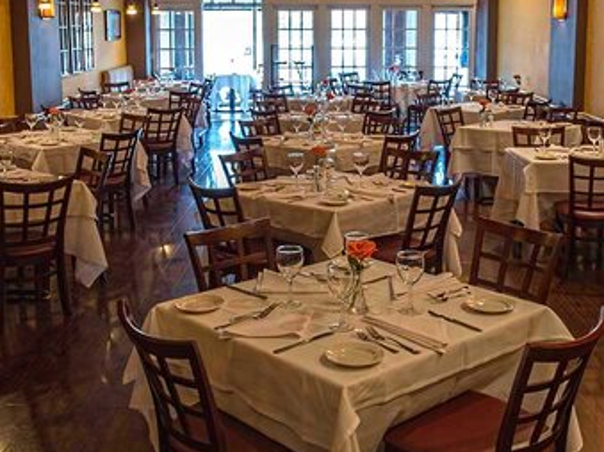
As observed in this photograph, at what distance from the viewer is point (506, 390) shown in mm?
3988

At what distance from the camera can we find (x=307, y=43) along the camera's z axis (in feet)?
72.3

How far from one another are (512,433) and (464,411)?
0.48 metres

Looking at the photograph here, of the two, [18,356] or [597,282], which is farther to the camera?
[597,282]

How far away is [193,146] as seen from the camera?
15241 millimetres

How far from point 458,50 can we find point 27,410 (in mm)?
18016

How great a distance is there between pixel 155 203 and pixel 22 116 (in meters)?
2.05

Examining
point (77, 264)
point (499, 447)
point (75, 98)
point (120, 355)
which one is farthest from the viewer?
point (75, 98)

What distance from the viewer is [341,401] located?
320 cm

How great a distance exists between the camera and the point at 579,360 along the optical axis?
336 cm

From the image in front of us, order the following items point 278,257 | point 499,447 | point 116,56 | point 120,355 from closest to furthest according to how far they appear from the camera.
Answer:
point 499,447, point 278,257, point 120,355, point 116,56

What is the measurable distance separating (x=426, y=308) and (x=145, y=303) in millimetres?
3646

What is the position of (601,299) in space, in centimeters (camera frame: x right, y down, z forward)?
(215, 53, 724)

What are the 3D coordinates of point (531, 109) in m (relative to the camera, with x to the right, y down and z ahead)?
(2.86, -1.45, 12.71)

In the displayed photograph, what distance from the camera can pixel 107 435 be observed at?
4897 millimetres

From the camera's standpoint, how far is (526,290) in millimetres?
4343

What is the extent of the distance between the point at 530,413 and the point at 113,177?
268 inches

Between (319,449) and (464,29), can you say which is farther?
(464,29)

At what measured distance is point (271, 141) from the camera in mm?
9690

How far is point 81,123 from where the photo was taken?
1189cm

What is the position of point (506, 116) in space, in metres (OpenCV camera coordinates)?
(2.53, -1.35, 12.60)

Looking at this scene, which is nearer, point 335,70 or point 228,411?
point 228,411

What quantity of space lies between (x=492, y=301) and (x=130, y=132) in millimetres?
6402
